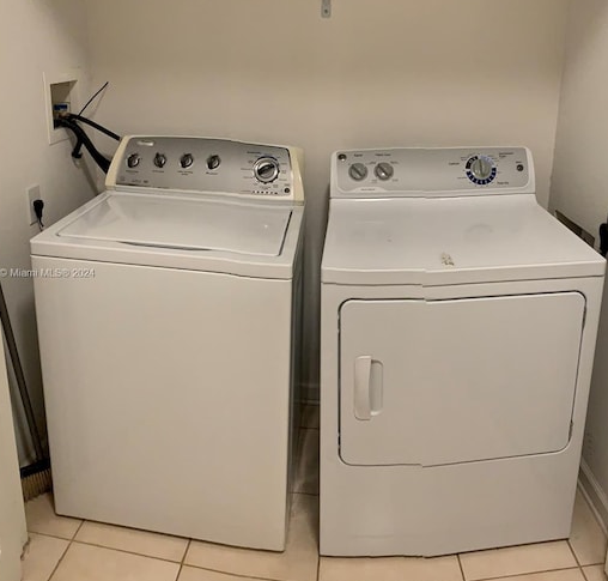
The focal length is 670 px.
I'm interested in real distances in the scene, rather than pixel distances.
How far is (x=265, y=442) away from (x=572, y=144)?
1.26 metres

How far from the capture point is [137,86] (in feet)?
7.08

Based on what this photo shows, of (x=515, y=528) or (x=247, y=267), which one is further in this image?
(x=515, y=528)

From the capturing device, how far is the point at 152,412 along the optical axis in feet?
5.60

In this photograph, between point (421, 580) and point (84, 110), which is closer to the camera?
point (421, 580)

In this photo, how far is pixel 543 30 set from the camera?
2.00 m

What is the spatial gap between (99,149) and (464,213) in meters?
1.21

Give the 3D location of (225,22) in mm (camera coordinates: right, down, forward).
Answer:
(-242, -827, 2058)

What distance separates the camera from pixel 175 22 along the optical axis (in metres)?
2.08

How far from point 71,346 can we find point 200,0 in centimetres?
112

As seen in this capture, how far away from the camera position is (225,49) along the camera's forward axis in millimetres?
2090

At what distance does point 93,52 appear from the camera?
84.1 inches

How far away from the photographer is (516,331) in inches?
60.9

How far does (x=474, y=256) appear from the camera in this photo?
153 centimetres

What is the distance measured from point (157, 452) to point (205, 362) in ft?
1.03

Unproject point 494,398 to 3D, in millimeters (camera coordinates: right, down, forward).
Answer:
(462, 261, 1615)

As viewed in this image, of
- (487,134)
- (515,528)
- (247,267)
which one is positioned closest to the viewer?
(247,267)

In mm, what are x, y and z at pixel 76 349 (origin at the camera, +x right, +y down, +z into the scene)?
(-560, 144, 1673)

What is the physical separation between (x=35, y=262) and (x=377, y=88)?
114 cm

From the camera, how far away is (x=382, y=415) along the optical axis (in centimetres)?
162

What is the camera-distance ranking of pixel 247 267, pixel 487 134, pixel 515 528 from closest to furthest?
1. pixel 247 267
2. pixel 515 528
3. pixel 487 134

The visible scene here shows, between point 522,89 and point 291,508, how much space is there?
146 cm

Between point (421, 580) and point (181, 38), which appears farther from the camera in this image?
point (181, 38)
